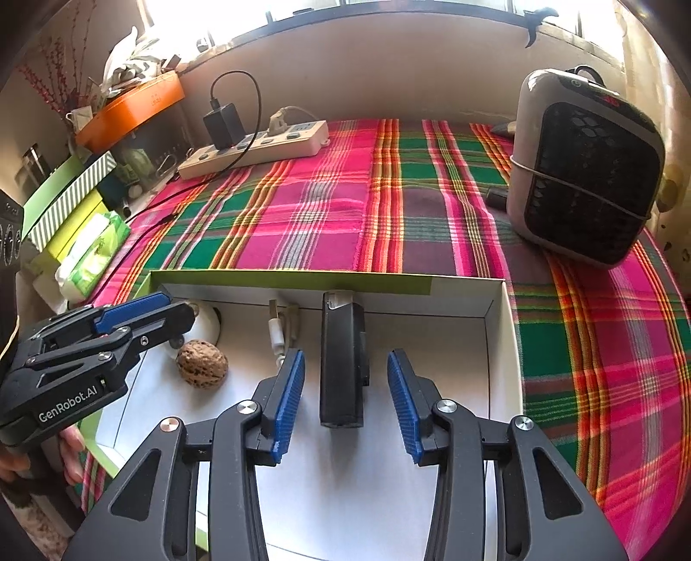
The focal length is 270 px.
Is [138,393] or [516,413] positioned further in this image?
[138,393]

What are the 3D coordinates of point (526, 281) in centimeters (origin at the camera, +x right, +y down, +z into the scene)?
(12.3, -0.5, 14.8)

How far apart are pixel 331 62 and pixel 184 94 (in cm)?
33.1

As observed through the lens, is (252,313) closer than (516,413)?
No

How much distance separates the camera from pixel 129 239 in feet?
0.953

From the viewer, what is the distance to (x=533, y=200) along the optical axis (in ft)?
0.441

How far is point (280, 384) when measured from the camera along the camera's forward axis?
0.301 feet

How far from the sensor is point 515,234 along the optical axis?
172mm

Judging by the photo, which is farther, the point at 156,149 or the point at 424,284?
the point at 156,149

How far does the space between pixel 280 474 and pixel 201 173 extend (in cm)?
41.8

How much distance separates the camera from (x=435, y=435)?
70 millimetres

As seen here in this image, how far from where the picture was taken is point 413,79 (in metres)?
0.321

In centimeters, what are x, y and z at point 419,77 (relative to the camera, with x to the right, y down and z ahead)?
(12.4, -33.9, 31.6)

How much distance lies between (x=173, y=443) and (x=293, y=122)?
0.420 metres

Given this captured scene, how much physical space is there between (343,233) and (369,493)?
17.4cm

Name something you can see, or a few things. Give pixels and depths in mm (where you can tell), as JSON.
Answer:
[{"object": "white box", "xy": [503, 345], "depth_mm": 106}, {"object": "small grey heater", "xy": [584, 172]}, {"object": "walnut", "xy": [201, 364], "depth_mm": 126}]

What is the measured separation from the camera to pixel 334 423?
0.101 metres

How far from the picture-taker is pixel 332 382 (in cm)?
10.8
